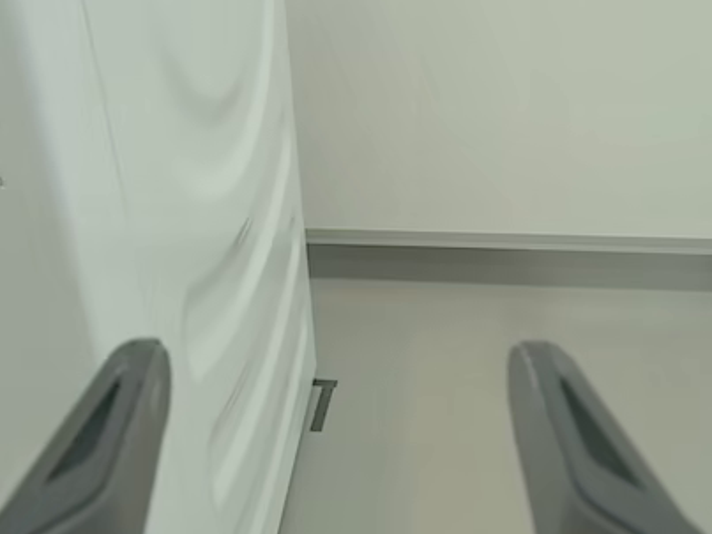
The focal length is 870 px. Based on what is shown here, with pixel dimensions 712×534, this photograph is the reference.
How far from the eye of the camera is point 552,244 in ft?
3.33

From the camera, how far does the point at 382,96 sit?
0.95 meters

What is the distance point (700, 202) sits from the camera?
0.96 metres

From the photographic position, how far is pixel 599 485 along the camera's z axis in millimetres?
88

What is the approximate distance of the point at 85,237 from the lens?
33.7 cm

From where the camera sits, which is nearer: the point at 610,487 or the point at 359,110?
the point at 610,487

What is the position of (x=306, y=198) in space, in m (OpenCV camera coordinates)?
(-0.060, -0.079, 1.014)

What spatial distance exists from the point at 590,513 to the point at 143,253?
342 mm

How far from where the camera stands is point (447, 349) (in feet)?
3.22

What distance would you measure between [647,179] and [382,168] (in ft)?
0.93

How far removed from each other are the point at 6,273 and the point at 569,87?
28.01 inches

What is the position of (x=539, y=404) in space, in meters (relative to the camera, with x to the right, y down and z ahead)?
(0.022, 0.016, 0.104)

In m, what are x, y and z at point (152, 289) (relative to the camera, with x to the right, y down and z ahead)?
(-0.099, 0.010, 0.412)

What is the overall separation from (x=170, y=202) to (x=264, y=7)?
0.932ft

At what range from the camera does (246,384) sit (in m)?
0.60

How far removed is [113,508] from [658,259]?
1.12m

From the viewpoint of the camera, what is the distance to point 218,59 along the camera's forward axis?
0.54 meters

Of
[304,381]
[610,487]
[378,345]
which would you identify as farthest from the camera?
[378,345]

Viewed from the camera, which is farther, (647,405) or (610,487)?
(647,405)

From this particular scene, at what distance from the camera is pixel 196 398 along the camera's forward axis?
0.48 m

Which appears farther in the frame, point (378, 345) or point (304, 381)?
point (378, 345)

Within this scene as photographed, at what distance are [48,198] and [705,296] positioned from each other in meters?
0.89

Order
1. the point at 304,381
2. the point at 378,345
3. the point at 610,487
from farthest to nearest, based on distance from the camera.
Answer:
1. the point at 378,345
2. the point at 304,381
3. the point at 610,487
